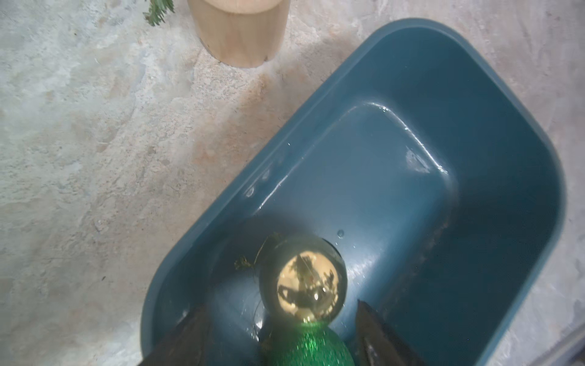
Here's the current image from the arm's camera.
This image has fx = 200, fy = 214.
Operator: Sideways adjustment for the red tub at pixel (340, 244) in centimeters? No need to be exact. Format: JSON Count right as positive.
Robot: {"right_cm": null}
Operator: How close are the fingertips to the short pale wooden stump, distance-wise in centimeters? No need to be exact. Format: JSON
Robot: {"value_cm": 16}
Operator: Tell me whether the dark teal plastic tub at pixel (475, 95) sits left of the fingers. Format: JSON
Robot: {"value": false}
